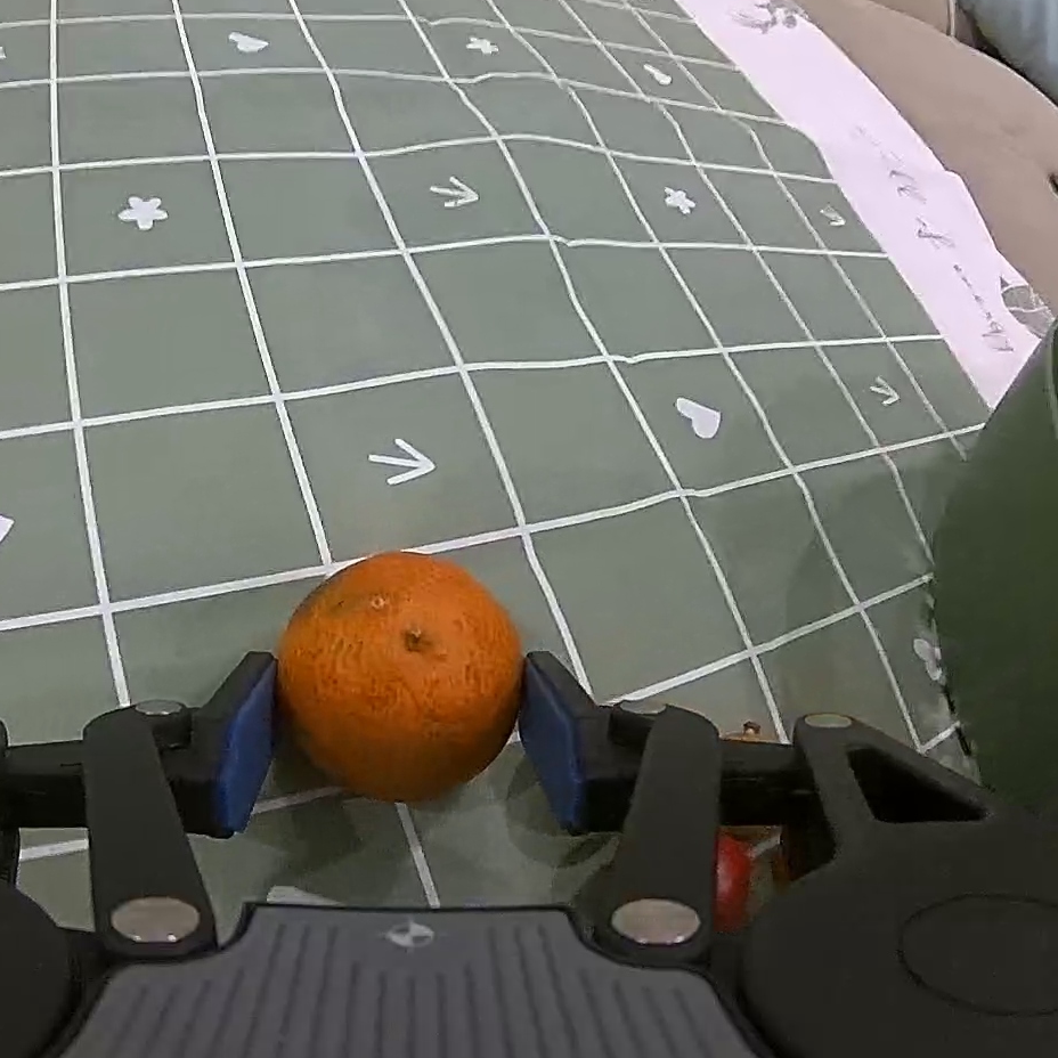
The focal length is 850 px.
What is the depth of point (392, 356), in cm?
22.2
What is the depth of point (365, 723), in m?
0.13
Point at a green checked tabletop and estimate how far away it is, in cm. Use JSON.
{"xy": [200, 303], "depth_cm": 21.5}
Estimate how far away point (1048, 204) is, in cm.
46.4
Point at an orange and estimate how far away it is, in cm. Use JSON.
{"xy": [400, 674], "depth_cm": 13.1}
